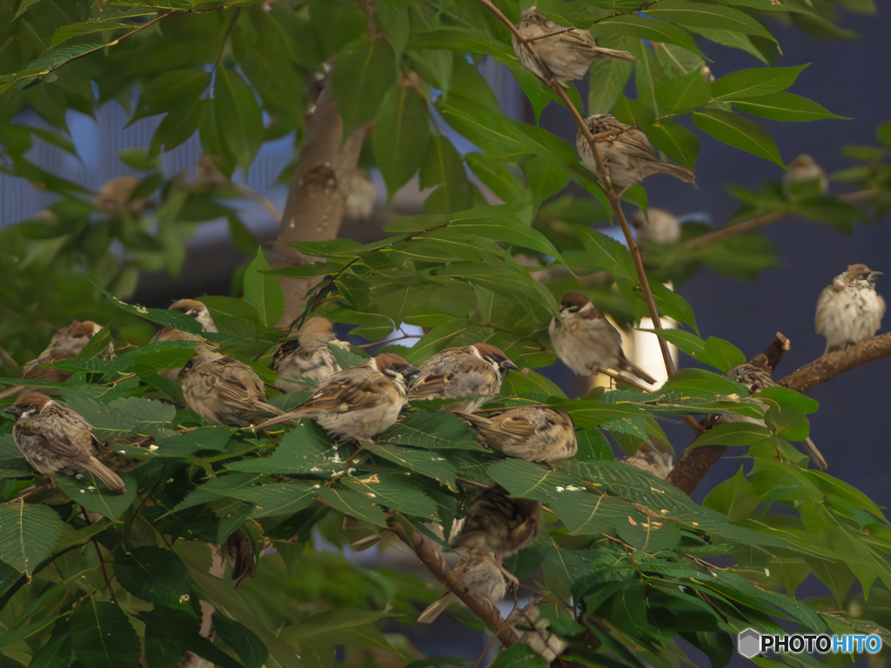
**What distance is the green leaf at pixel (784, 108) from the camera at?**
103.3 centimetres

